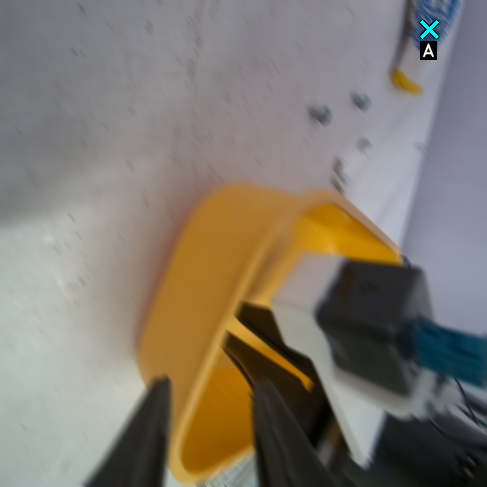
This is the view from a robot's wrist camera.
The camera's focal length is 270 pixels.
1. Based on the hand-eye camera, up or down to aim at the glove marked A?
Up.
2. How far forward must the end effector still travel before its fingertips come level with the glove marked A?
30.3cm.
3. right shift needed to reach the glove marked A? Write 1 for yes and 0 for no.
1
